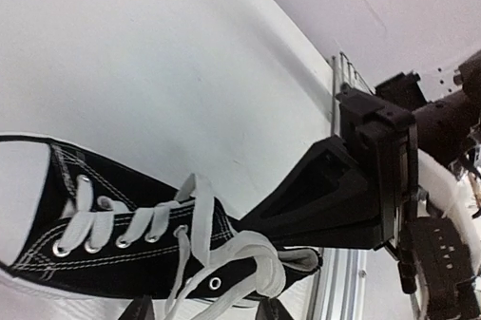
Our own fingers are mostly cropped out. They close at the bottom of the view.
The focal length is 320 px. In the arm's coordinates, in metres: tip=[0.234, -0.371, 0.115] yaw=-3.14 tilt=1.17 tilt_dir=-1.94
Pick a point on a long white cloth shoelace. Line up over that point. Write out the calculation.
Long white cloth shoelace: pixel (89, 228)
Where the gripper would land: (86, 315)
Gap right in the picture ≈ -0.021 m
Gap up in the picture ≈ 0.039 m
Picture right, in the arm's axes = (cos(yaw), sin(yaw)) = (cos(-3.14), sin(-3.14)) = (-1.000, -0.002)
Picture up, in the arm's axes = (-sin(yaw), cos(yaw)) = (0.002, -1.000)
Move = gap right × picture right + gap up × picture up = -0.021 × (-1.000, -0.002) + 0.039 × (0.002, -1.000) = (0.021, -0.039) m
New position = tip + move = (0.234, -0.371) + (0.021, -0.039) = (0.255, -0.410) m
Length of the move = √(0.021² + (-0.039)²) = 0.044 m
Lined up before moving (within 0.02 m)? 0.044 ≥ 0.02, so no
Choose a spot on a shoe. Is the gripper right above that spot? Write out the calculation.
Shoe: pixel (51, 218)
Where the gripper would land: (86, 315)
Gap right in the picture ≈ -0.039 m
Gap up in the picture ≈ 0.040 m
Picture right, in the arm's axes = (cos(yaw), sin(yaw)) = (cos(-3.14), sin(-3.14)) = (-1.000, -0.002)
Picture up, in the arm's axes = (-sin(yaw), cos(yaw)) = (0.002, -1.000)
Move = gap right × picture right + gap up × picture up = -0.039 × (-1.000, -0.002) + 0.040 × (0.002, -1.000) = (0.039, -0.040) m
New position = tip + move = (0.234, -0.371) + (0.039, -0.040) = (0.273, -0.411) m
Length of the move = √(0.039² + (-0.040)²) = 0.056 m
Lined up (within 0.02 m)? 0.056 ≥ 0.02, so no
